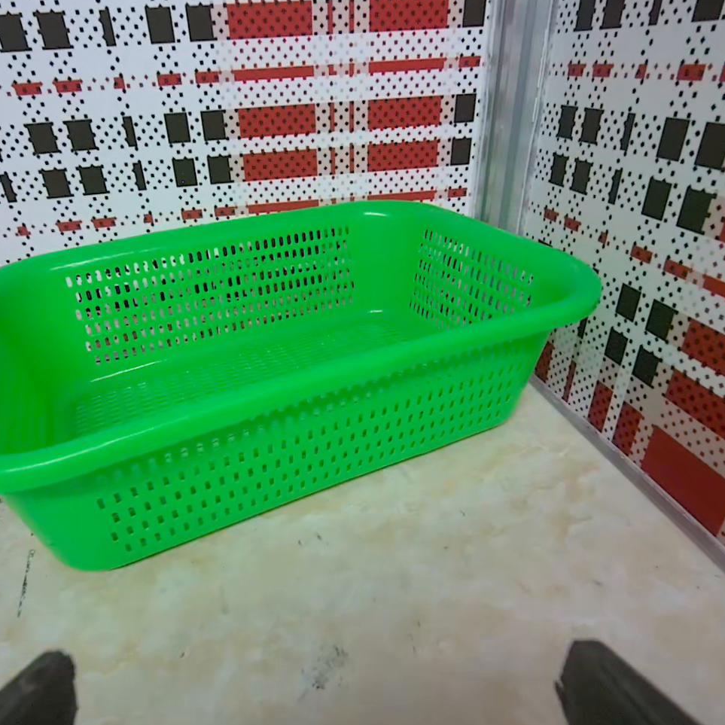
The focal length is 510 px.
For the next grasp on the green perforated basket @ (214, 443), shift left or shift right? left
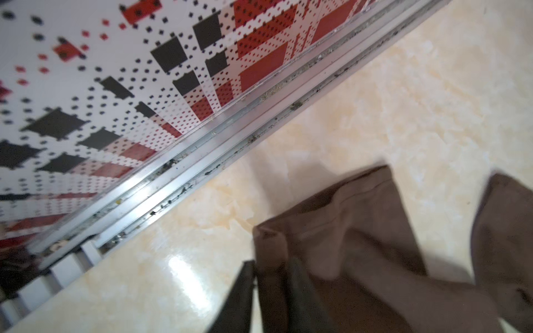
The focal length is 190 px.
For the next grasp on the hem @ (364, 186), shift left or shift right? right
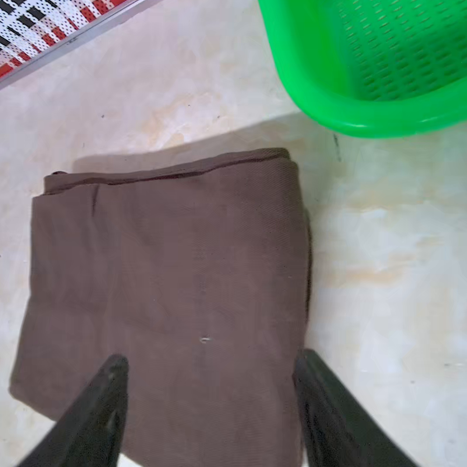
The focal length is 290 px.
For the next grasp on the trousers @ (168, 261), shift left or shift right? left
